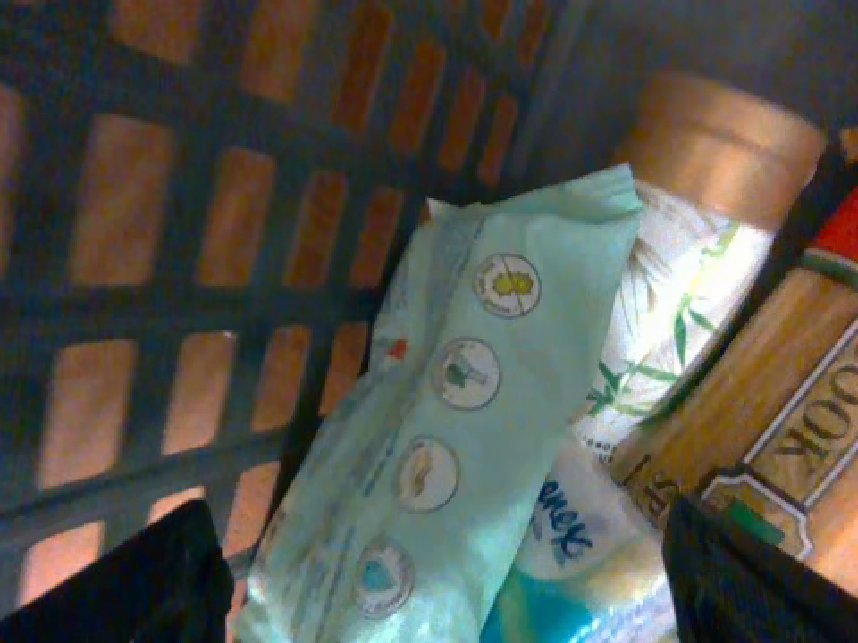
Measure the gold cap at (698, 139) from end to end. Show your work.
True size ≈ 4.3 cm
Opposite edges: (639, 114), (805, 184)
Size in pixels = sqrt((805 - 639)^2 + (184 - 114)^2) = 180 px
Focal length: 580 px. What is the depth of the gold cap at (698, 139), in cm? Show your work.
Depth = focal length * true size / size in pixels = 580 * 4.3 / 180 = 13.9 cm
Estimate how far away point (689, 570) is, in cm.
8.5
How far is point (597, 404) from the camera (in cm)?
15.1
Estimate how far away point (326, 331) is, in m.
0.143
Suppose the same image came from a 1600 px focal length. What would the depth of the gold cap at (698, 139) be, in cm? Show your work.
Depth = focal length * true size / size in pixels = 1600 * 4.3 / 180 = 38.2 cm
